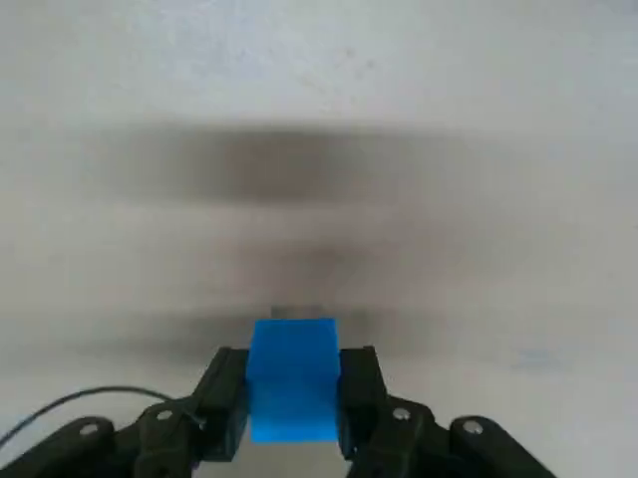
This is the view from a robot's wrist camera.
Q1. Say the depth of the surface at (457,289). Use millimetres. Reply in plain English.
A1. From the look of it, the surface at (457,289) is 193 mm from the camera.

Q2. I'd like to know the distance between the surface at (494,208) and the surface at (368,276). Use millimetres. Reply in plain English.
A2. Taking depth into account, the surface at (494,208) and the surface at (368,276) are 67 mm apart.

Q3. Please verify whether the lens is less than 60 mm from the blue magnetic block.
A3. No

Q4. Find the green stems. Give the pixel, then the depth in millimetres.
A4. I can't find the green stems in this picture.

